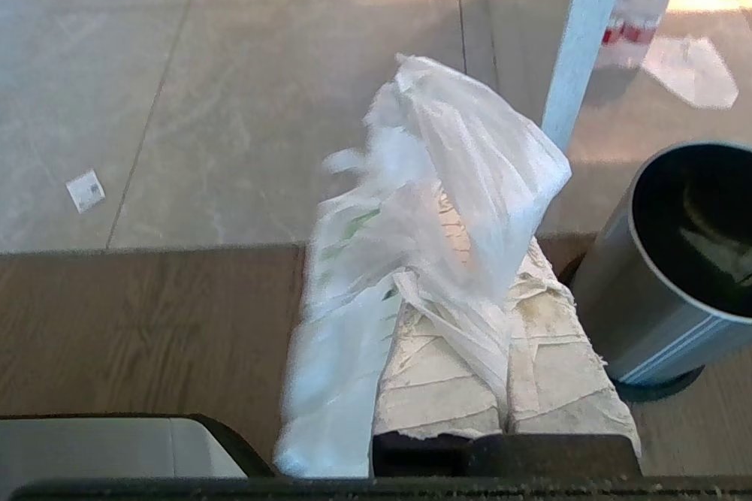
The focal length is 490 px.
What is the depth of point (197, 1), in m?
1.090
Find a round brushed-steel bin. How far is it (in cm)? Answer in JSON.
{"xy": [716, 261], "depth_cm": 57.5}
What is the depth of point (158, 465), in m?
0.410
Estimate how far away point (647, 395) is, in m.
0.662
